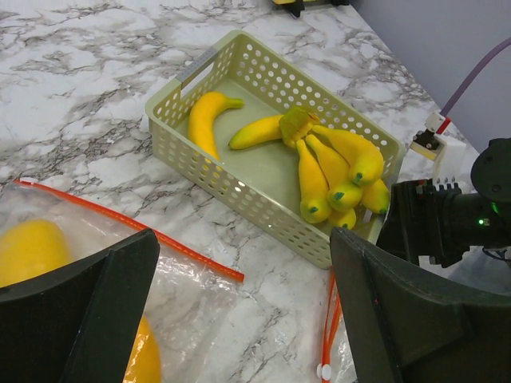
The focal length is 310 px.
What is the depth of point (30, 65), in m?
0.395
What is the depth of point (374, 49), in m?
0.685
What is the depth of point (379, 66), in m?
0.663
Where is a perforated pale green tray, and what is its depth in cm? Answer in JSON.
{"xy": [261, 167], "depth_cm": 44.0}
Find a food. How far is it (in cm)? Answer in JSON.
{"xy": [314, 207], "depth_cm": 34.6}
